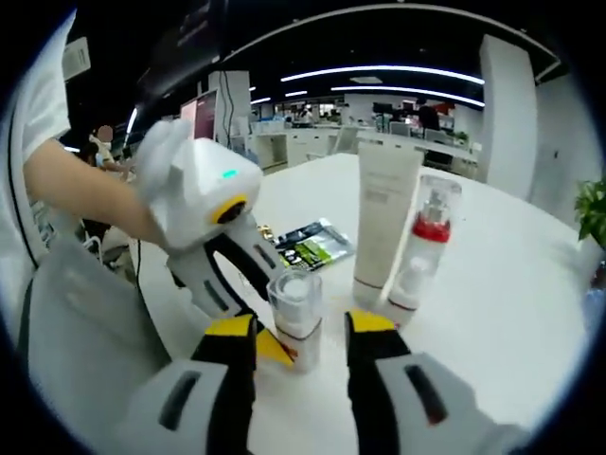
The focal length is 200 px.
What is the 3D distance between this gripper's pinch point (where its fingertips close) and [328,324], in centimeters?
10.4

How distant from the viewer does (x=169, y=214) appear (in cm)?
9.7

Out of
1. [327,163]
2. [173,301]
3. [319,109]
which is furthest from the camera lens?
[319,109]

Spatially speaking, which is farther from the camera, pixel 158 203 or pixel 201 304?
pixel 201 304

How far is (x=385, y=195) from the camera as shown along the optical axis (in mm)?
166

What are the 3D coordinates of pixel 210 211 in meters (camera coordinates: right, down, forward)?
(-0.050, -0.008, 0.101)

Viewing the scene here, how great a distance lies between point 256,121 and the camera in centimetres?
354.6

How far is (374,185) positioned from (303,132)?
2.88m

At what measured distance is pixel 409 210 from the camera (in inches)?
6.58

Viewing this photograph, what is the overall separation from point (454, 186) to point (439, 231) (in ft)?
0.14

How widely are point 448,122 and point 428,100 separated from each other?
85.9 cm

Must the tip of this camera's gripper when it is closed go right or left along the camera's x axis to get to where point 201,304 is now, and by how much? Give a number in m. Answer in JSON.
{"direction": "left", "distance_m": 0.083}

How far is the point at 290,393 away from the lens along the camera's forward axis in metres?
0.14

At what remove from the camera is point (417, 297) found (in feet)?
0.41

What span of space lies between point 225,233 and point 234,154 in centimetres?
6.7

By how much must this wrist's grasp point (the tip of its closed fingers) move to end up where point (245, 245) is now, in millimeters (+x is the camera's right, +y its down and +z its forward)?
(-58, -39, 34)

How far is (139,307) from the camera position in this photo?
21.8cm

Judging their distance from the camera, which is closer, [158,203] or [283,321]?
[158,203]

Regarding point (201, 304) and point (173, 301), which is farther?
point (173, 301)

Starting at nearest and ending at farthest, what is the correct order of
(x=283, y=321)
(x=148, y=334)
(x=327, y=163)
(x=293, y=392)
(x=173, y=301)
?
(x=283, y=321) → (x=293, y=392) → (x=148, y=334) → (x=173, y=301) → (x=327, y=163)

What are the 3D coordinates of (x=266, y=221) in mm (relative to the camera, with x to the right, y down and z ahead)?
(-77, -12, 438)

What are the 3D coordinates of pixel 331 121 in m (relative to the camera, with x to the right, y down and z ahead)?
(0.821, -2.808, 4.763)

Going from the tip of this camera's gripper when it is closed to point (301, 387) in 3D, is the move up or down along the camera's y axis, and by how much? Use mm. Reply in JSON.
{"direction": "down", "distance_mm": 99}

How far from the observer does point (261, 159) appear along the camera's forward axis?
364.2 centimetres

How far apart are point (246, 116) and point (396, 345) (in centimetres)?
490.4

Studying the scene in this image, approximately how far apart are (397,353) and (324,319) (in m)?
0.17

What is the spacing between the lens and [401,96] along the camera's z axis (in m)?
3.97
